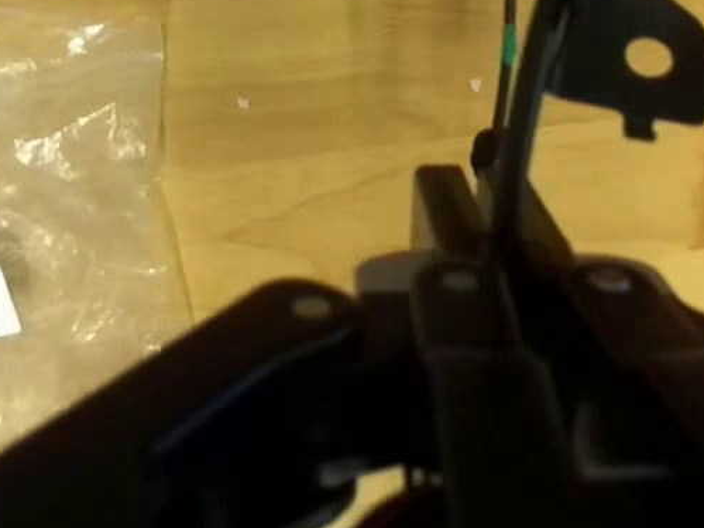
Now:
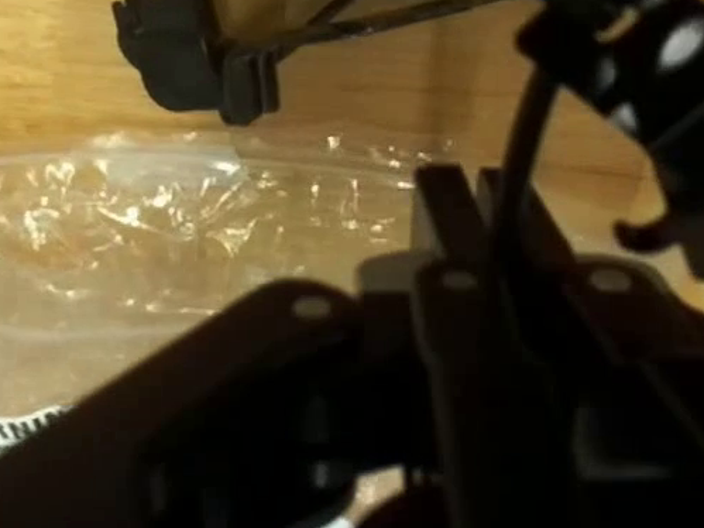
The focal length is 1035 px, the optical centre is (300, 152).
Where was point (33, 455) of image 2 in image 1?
on the gripper
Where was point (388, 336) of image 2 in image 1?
on the gripper
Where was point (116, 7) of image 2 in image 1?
out of view
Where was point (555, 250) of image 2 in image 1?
on the gripper
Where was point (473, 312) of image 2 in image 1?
on the gripper
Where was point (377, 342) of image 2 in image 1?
on the gripper
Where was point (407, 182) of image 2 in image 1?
out of view
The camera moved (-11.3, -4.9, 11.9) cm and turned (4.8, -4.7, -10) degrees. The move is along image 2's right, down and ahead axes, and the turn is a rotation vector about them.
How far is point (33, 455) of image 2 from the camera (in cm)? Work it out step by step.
Same point in image 1: it moves with the camera, so can't triangulate
Depth ≈ 9.5 cm
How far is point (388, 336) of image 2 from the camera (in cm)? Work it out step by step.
Same point in image 1: it moves with the camera, so can't triangulate
Depth ≈ 12.5 cm
